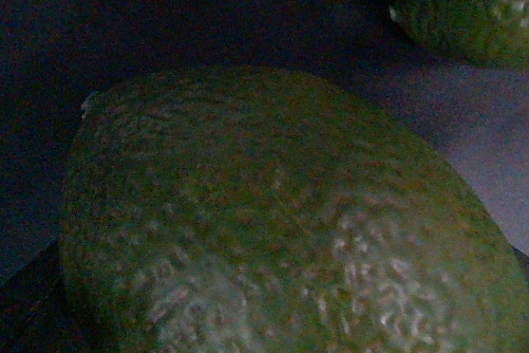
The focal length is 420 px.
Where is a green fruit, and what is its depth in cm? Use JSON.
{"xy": [254, 220], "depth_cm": 5.6}
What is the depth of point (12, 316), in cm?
6.3
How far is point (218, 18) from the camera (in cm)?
15.4
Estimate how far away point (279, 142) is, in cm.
6.2
